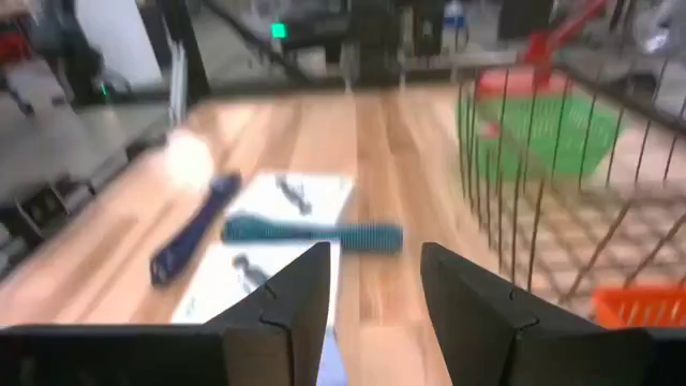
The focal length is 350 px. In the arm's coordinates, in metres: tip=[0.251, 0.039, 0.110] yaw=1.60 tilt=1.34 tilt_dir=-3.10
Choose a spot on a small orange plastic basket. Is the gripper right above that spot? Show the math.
Small orange plastic basket: pixel (641, 306)
Where the gripper would land: below the image
Error right in the image ≈ 0.138 m
Error up in the image ≈ 0.033 m
Image right, in the arm's axes = (cos(yaw), sin(yaw)) = (cos(1.60), sin(1.60)) = (-0.029, 1.000)
Image up, in the arm's axes = (-sin(yaw), cos(yaw)) = (-1.000, -0.029)
Move = error right × image right + error up × image up = 0.138 × (-0.029, 1.000) + 0.033 × (-1.000, -0.029) = (-0.037, 0.137) m
Target = tip + move = (0.251, 0.039) + (-0.037, 0.137) = (0.214, 0.176) m
Length of the move = √((-0.037)² + 0.137²) = 0.142 m
Lined up (within 0.02 m)? 0.142 ≥ 0.02, so no
